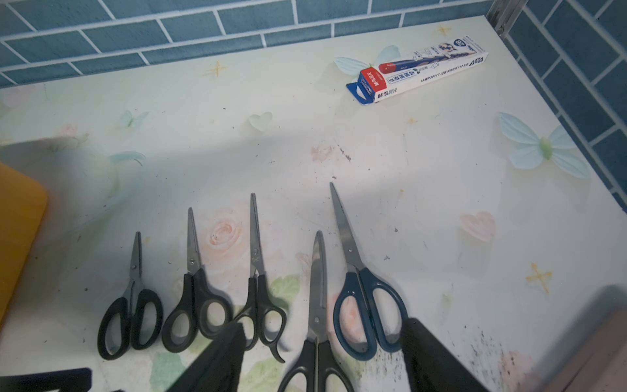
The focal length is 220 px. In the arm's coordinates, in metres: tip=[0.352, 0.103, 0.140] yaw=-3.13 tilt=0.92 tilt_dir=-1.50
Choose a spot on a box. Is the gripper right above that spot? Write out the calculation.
Box: pixel (410, 71)
Spot straight below the gripper: (326, 321)
Error right in the image ≈ 0.127 m
Error up in the image ≈ 0.304 m
Image right, in the arm's axes = (cos(yaw), sin(yaw)) = (cos(-3.13), sin(-3.13)) = (-1.000, -0.012)
Image up, in the arm's axes = (-sin(yaw), cos(yaw)) = (0.012, -1.000)
Move = error right × image right + error up × image up = 0.127 × (-1.000, -0.012) + 0.304 × (0.012, -1.000) = (-0.123, -0.306) m
New position = tip + move = (0.352, 0.103) + (-0.123, -0.306) = (0.229, -0.203) m
Distance to move = √((-0.123)² + (-0.306)²) = 0.330 m
Lined up (within 0.02 m)? 0.330 ≥ 0.02, so no
